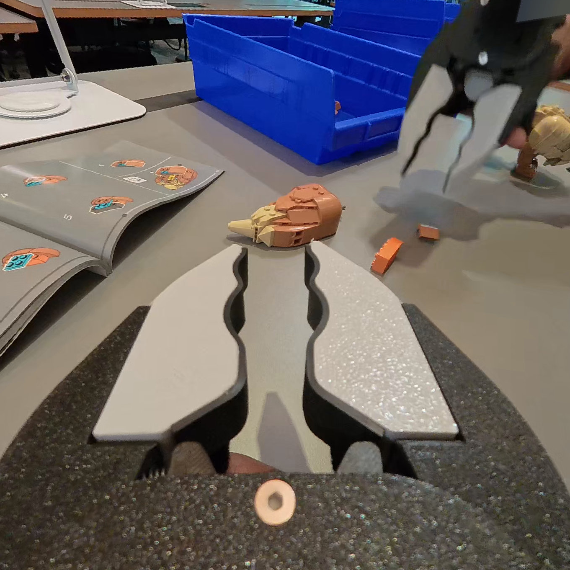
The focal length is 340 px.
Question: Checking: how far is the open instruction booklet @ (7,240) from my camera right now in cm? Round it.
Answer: Approximately 20 cm.

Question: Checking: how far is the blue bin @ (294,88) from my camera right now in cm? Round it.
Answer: Approximately 36 cm.

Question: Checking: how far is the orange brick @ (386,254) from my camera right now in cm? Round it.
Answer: Approximately 27 cm.

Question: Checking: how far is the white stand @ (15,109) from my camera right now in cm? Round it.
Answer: Approximately 37 cm.

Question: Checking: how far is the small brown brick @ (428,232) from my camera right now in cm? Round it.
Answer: Approximately 31 cm.

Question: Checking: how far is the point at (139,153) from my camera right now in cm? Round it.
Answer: Approximately 36 cm.

